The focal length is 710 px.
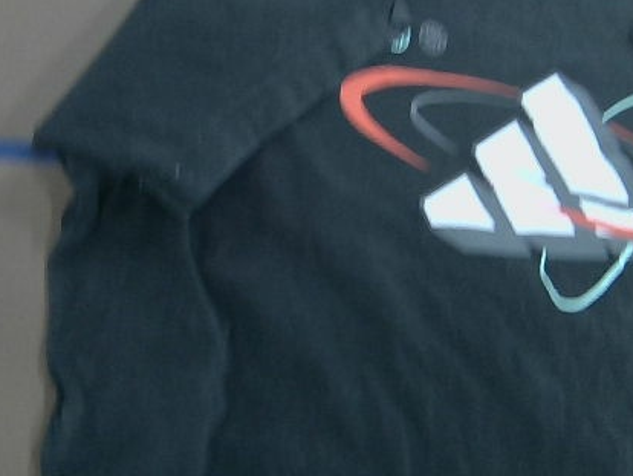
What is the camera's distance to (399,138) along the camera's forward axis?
1.196ft

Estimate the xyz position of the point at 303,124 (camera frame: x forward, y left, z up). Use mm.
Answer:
(346, 6, 55)

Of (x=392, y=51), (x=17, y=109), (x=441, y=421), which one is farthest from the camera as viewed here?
(x=392, y=51)

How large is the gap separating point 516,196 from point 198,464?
0.692 feet

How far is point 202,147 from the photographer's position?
1.024 ft

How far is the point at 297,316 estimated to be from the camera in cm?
31.9

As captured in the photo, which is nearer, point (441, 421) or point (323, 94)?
point (441, 421)

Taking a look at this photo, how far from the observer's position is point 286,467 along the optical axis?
0.301 meters

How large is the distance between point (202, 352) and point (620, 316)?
0.224 meters

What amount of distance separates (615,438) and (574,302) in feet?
0.223

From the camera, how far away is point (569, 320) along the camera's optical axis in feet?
1.210

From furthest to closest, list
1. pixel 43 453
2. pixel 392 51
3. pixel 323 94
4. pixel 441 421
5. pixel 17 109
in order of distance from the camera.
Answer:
pixel 392 51
pixel 323 94
pixel 441 421
pixel 17 109
pixel 43 453

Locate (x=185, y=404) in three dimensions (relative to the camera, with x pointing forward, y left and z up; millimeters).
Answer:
(292, 54, -68)

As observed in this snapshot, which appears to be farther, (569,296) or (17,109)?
(569,296)

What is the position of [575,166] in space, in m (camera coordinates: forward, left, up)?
(0.403, -0.145, 0.040)

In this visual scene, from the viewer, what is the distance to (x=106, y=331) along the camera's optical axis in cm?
29.2

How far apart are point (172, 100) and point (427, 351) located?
0.540ft

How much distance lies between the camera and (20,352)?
280 mm

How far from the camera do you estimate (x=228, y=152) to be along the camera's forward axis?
0.318m

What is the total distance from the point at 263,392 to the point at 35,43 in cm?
18.7

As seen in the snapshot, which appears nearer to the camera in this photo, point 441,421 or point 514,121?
point 441,421

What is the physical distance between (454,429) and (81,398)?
0.539 ft

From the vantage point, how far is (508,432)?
0.335m
